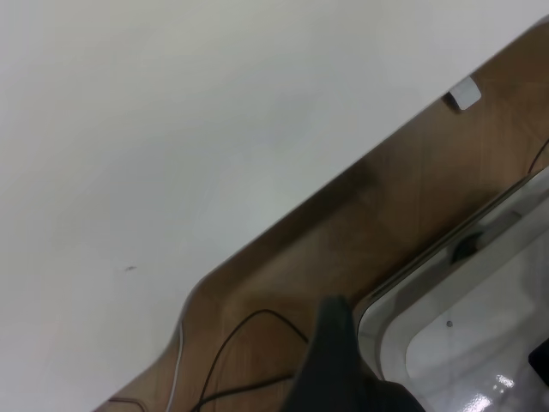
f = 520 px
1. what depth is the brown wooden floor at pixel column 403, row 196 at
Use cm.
101.0 centimetres
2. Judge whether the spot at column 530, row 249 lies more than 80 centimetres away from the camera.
no
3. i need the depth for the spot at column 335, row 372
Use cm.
9.1 centimetres
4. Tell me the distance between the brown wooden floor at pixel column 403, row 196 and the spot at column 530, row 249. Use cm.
40.1 centimetres
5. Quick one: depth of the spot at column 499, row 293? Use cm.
60.5 centimetres
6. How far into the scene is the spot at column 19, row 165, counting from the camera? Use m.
0.330 metres
